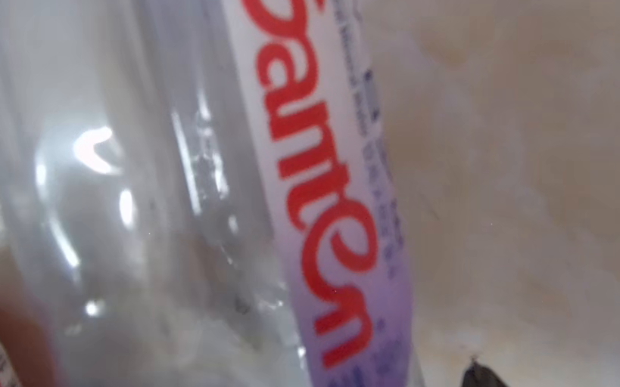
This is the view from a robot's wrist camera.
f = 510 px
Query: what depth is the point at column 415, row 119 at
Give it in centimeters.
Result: Estimated at 10.2cm.
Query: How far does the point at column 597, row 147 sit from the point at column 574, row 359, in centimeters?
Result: Roughly 4.5cm in a straight line.
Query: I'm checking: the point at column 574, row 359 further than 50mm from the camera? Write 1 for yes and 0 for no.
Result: 1
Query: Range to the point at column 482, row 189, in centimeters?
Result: About 10.7cm.
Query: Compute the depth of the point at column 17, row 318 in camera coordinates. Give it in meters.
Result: 0.119m from the camera.
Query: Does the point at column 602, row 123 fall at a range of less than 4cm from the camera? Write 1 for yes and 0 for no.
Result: 0
